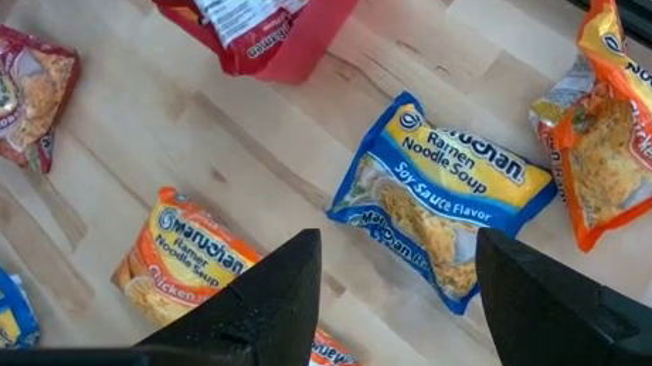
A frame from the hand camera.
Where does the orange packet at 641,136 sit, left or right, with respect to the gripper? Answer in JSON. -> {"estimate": "right"}
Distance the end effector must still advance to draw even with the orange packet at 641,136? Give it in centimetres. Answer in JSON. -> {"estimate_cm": 14.9}
